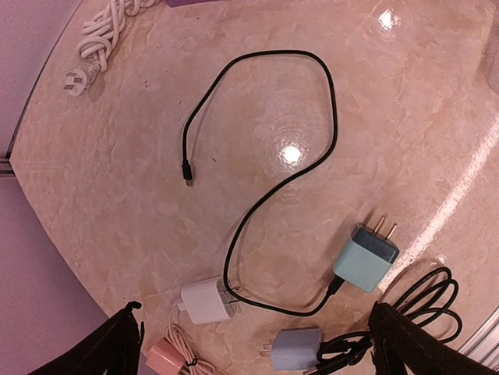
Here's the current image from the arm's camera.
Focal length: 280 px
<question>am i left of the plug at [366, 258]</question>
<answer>yes</answer>
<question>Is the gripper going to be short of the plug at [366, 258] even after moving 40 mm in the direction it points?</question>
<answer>yes</answer>
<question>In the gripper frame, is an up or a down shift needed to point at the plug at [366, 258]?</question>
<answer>down</answer>
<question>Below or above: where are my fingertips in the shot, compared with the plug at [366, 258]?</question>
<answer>below</answer>
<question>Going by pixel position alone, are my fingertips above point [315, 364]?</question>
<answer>yes</answer>
